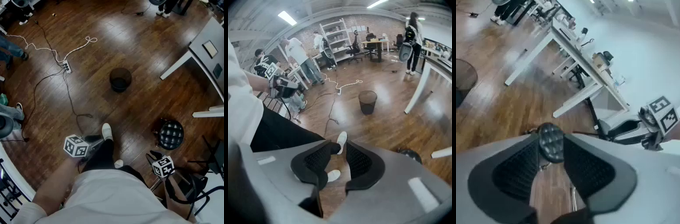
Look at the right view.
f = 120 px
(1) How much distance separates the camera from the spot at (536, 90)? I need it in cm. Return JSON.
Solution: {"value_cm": 146.8}
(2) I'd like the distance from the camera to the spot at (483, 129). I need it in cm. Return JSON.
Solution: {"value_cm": 73.5}
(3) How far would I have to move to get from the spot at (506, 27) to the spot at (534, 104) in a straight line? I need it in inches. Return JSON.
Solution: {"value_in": 57.4}
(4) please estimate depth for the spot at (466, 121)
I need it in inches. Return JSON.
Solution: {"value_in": 25.4}
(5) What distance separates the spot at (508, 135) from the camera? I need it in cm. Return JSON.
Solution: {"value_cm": 89.9}
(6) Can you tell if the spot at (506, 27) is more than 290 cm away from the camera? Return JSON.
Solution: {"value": false}
